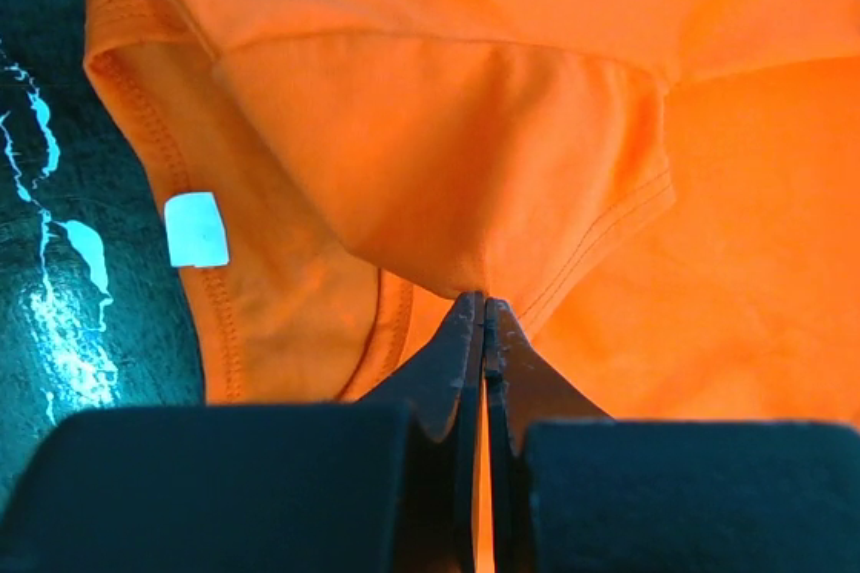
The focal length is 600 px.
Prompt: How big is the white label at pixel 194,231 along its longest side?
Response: About 0.027 m

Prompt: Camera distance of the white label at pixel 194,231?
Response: About 0.209 m

